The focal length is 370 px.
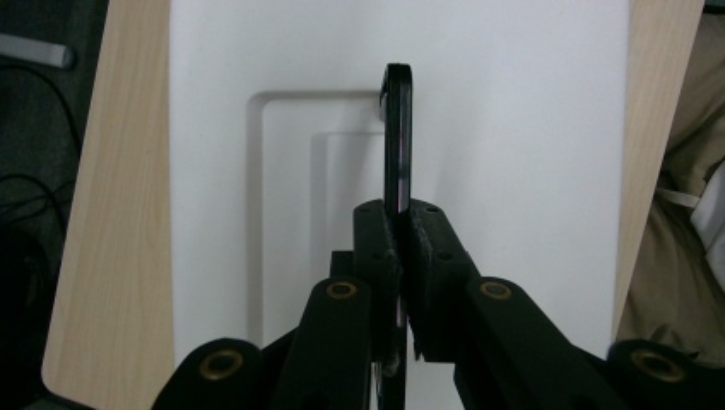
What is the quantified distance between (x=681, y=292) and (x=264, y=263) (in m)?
0.46

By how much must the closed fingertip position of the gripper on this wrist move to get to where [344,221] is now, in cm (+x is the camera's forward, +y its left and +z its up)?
(7.1, 1.9, 0.0)

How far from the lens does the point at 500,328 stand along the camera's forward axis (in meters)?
0.06

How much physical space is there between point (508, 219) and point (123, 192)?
42.5cm

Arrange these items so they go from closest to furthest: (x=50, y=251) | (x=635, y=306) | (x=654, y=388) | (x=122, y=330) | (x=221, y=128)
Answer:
(x=654, y=388) → (x=221, y=128) → (x=635, y=306) → (x=122, y=330) → (x=50, y=251)

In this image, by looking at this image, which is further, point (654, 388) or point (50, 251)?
point (50, 251)

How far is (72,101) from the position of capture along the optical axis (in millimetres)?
1224

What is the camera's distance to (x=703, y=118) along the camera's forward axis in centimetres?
40.6

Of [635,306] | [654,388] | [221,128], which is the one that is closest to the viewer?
[654,388]

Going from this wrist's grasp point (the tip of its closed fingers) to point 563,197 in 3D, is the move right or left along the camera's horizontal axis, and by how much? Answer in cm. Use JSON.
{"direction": "right", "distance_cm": 9.1}

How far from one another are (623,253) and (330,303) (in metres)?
0.36

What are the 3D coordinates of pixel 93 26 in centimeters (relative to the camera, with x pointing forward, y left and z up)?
(121.0, 88.6, 58.9)

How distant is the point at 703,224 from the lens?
390mm

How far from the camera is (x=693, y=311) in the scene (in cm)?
39.8

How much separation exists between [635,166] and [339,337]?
377 millimetres

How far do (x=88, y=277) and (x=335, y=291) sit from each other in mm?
489

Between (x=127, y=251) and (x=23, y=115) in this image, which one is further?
(x=23, y=115)

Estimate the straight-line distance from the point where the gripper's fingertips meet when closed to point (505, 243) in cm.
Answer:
9.7

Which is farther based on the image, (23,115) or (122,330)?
(23,115)

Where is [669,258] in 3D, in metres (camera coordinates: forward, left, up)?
(0.407, -0.339, -0.059)

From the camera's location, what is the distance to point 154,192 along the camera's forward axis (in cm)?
42.0

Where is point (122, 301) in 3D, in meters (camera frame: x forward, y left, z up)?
(0.429, 0.280, -0.112)

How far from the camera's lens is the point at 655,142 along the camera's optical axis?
0.33 meters

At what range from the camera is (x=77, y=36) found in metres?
1.22

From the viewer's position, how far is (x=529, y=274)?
0.19 m

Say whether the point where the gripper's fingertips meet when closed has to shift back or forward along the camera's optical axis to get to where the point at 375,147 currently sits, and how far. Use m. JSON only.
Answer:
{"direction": "forward", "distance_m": 0.068}

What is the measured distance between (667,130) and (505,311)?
14.70 inches
